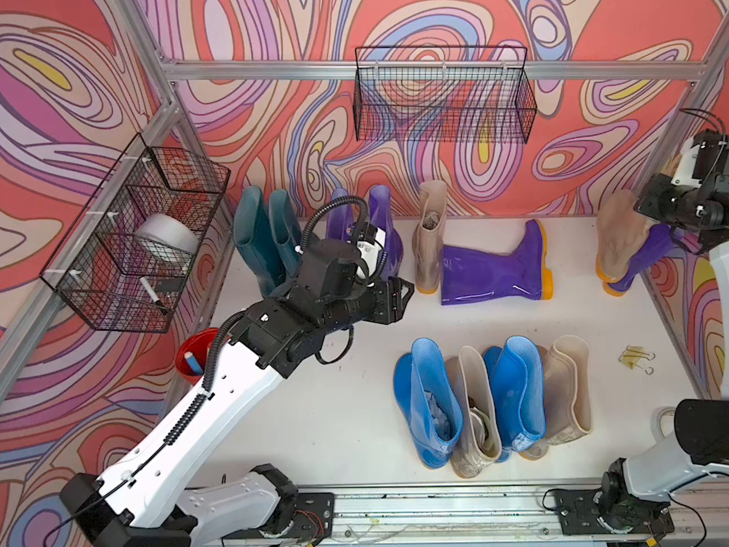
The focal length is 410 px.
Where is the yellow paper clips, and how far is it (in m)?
(633, 357), 0.931 m
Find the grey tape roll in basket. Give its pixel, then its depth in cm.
(168, 229), 74.9 cm
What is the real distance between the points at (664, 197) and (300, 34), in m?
0.770
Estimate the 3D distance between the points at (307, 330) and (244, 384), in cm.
8.5
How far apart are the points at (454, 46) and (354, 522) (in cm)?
97.1
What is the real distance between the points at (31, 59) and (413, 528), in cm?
96.9
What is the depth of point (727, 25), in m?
0.840
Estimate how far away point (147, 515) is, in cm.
37.8
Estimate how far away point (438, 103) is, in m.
0.997
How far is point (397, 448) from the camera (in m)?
0.821
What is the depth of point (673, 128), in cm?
101.8
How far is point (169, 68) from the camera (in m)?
0.887
